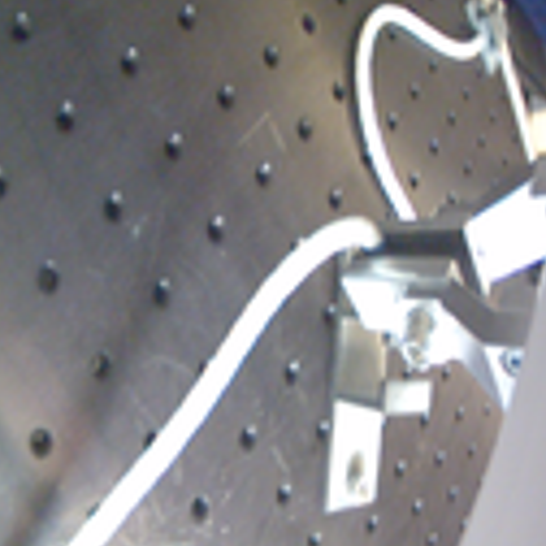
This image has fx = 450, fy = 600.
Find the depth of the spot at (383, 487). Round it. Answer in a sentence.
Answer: I'd say 0.19 metres.
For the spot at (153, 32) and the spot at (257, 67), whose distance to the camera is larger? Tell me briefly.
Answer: The spot at (257, 67), by depth.
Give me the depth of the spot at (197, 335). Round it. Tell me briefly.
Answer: Depth: 0.14 metres.
